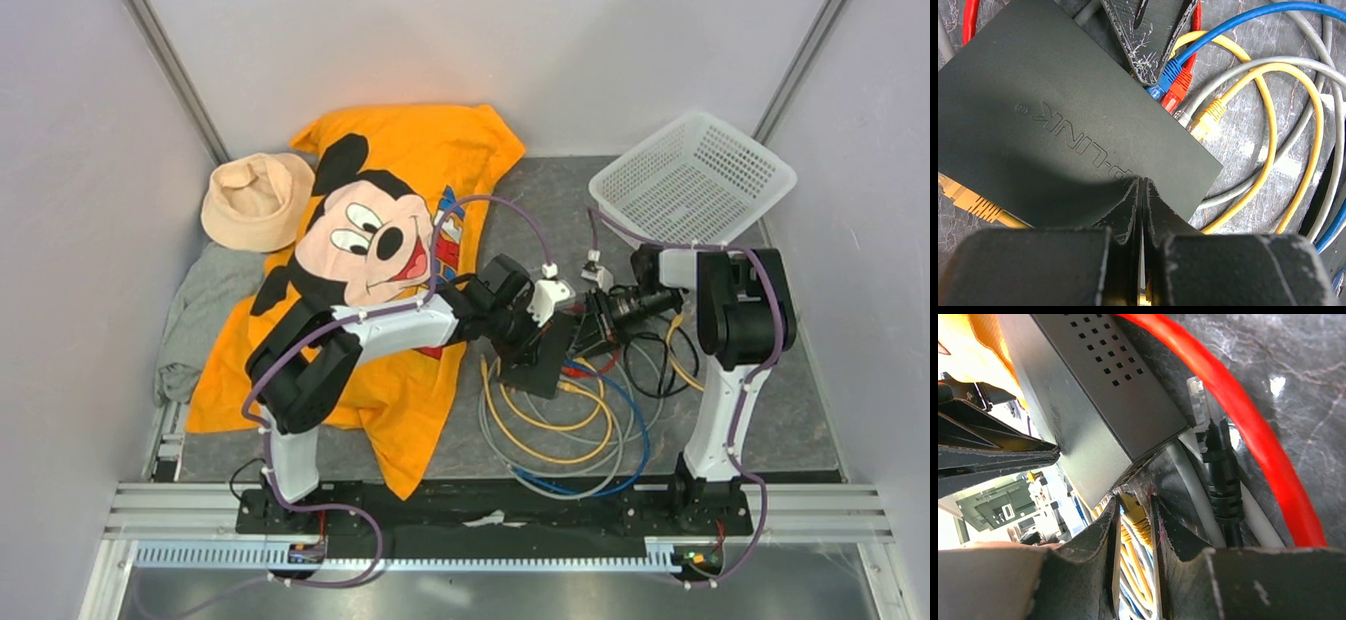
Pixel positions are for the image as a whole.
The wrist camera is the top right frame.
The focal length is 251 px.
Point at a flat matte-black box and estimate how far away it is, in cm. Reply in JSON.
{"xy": [1053, 102], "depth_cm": 12.9}
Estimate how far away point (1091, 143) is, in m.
0.14
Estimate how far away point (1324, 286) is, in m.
0.03
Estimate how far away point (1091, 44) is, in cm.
13.2
